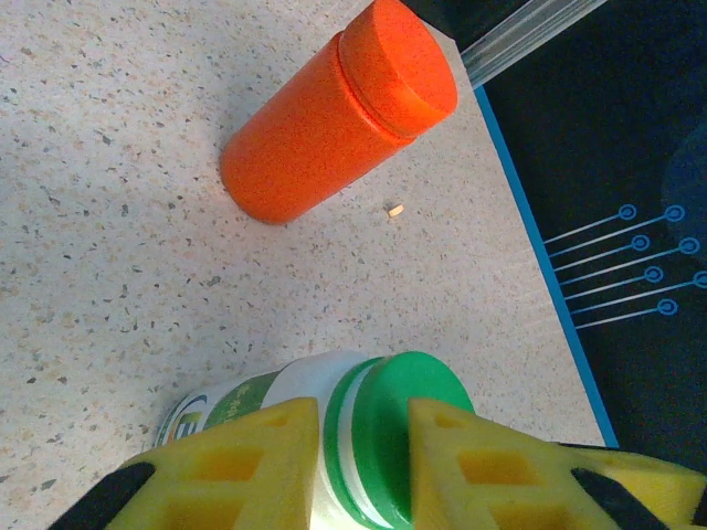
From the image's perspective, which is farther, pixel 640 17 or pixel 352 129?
pixel 640 17

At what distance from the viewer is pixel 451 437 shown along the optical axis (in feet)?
0.24

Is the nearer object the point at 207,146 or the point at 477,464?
the point at 477,464

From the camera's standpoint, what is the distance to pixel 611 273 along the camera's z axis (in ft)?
1.60

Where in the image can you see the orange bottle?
(322,133)

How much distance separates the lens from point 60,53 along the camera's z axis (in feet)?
0.59

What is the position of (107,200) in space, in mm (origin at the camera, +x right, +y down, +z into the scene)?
(-99, -26, 172)

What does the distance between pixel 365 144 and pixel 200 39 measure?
0.447ft

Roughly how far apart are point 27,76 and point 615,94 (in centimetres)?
53.5

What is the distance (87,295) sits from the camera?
0.511ft

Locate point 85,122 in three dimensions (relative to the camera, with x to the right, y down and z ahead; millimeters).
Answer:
(-111, -59, 176)

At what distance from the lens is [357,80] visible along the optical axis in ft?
0.51

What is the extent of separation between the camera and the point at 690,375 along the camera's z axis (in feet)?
1.45

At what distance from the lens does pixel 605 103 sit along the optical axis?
1.582 feet

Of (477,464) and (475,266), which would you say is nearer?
(477,464)

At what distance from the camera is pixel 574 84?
50.3 cm

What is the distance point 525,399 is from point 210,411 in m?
0.30

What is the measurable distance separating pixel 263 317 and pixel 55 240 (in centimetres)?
8.9
